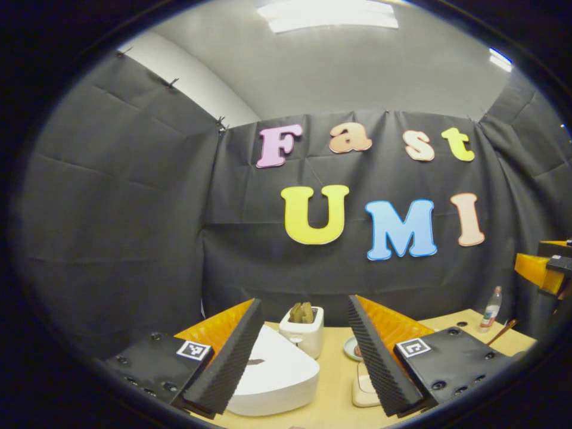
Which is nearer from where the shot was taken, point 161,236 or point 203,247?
point 161,236

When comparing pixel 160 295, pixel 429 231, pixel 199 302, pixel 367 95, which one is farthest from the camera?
pixel 367 95

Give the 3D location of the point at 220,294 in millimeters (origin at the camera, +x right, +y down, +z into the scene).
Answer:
(-396, 529, 992)

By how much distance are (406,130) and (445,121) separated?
1.242ft

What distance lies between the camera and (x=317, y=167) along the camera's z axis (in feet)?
3.293

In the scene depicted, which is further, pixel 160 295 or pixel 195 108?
pixel 195 108

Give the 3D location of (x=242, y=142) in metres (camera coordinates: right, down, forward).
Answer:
(-0.322, -0.588, 1.268)

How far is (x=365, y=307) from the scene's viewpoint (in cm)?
11.6

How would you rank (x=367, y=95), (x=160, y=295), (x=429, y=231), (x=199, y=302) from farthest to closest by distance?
(x=367, y=95) → (x=199, y=302) → (x=160, y=295) → (x=429, y=231)

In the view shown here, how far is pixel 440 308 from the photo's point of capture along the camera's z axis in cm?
54.7

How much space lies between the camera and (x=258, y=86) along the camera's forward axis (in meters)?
2.193

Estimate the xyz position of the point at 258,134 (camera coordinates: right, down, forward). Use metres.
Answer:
(-0.207, -0.645, 1.237)

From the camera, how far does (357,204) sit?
0.872 m

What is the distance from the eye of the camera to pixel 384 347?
0.209ft

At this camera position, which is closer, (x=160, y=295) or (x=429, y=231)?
(x=429, y=231)

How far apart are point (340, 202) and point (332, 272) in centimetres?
38.6

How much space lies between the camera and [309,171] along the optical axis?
3.326 feet

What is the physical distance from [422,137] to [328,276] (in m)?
1.037

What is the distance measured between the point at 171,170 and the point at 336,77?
89.94 inches

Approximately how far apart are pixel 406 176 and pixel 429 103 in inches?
84.73

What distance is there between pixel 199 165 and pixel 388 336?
1.349m

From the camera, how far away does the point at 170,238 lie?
911 millimetres

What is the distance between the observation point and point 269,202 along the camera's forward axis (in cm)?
104.3
